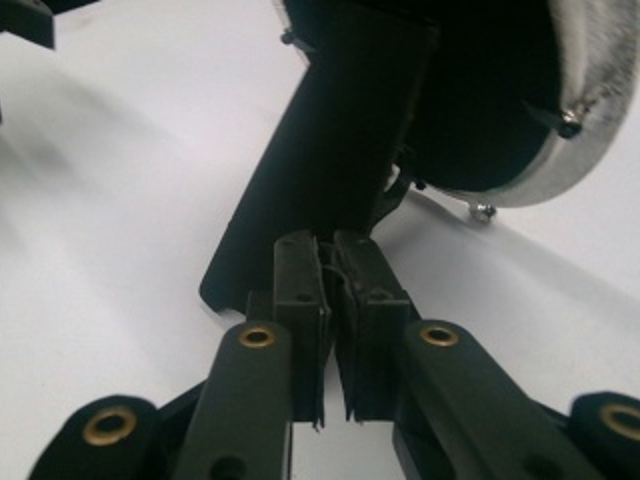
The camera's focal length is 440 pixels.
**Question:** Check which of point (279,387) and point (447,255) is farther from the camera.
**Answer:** point (447,255)

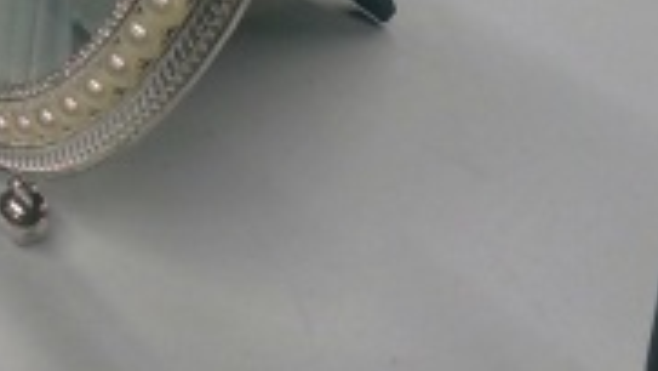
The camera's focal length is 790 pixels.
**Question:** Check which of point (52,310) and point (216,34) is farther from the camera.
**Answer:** point (52,310)

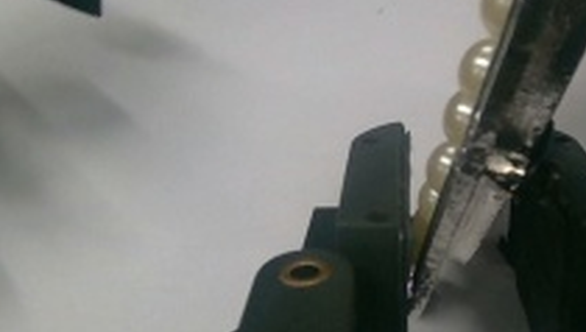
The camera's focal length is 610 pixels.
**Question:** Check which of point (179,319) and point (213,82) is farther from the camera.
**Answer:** point (213,82)

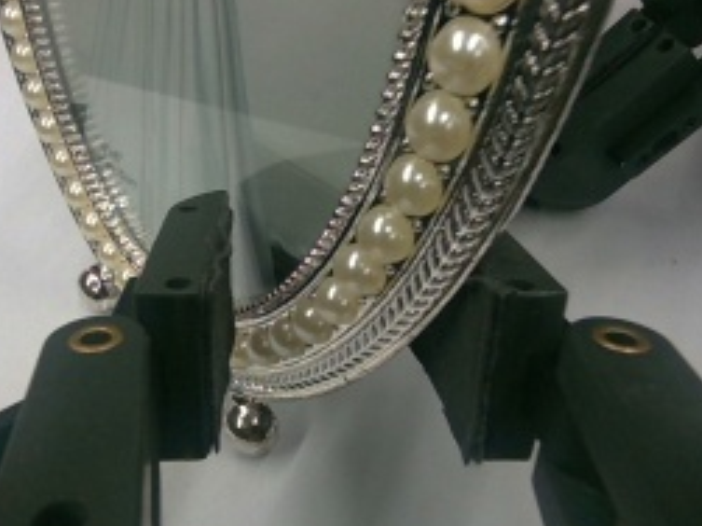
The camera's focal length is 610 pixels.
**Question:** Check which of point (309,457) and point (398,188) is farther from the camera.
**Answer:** point (309,457)

